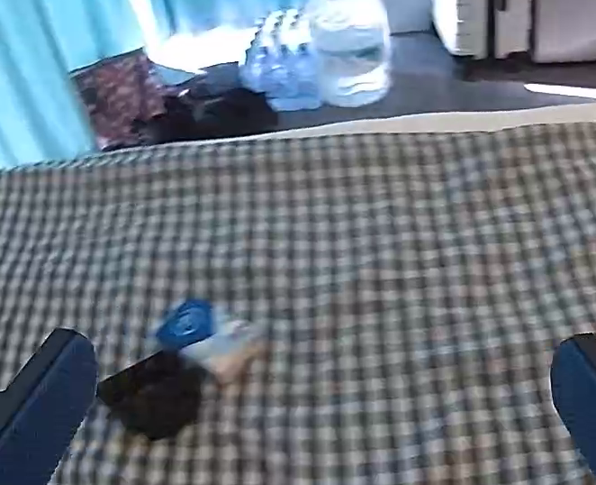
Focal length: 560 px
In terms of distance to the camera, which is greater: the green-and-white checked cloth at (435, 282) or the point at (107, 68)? The point at (107, 68)
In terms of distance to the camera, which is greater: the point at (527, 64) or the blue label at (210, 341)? The point at (527, 64)
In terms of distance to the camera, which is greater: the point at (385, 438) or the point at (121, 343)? The point at (121, 343)
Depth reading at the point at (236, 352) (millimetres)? 430 millimeters
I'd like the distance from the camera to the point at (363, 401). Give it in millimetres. 405 millimeters
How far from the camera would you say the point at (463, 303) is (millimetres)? 441 millimeters
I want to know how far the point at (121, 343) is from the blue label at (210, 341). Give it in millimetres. 89 millimeters
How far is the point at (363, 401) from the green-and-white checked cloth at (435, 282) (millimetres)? 121 millimeters
